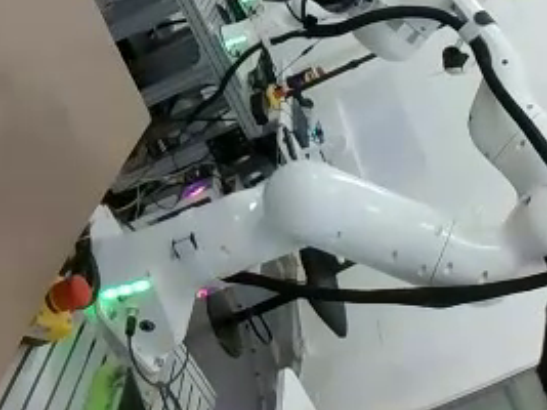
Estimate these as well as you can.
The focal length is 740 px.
In terms of depth, which comes first from the camera: the spot at (x=363, y=210) or the spot at (x=343, y=341)?
A) the spot at (x=343, y=341)
B) the spot at (x=363, y=210)
B
From the camera's point of view, how much farther is the spot at (x=181, y=146) than the spot at (x=91, y=144)?
A) 110.4 cm
B) 377.4 cm
C) 59.7 cm
D) 204.1 cm
D
Depth estimate for the spot at (x=408, y=249), please.
A) 46.5 cm
B) 23.2 cm
C) 93.3 cm
C
Of the spot at (x=148, y=3) and the spot at (x=496, y=126), which lies nearer to the camera?
A) the spot at (x=496, y=126)
B) the spot at (x=148, y=3)
A
Please give distance of the spot at (x=148, y=3) from the spot at (x=343, y=341).
A) 368.1 cm
B) 553.8 cm
C) 244.7 cm
D) 833.1 cm
C
How far is the spot at (x=91, y=144) from the spot at (x=363, y=210)?
A) 157.4 cm
B) 74.6 cm
C) 35.4 cm
C
